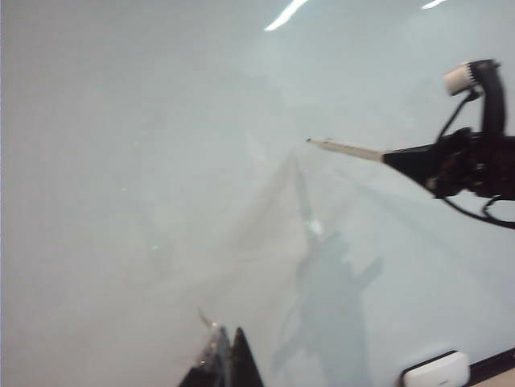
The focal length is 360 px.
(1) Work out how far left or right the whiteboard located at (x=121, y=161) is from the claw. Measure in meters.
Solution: Left by 0.182 m
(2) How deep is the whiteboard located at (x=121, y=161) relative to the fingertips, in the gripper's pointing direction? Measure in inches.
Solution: 14.8 in
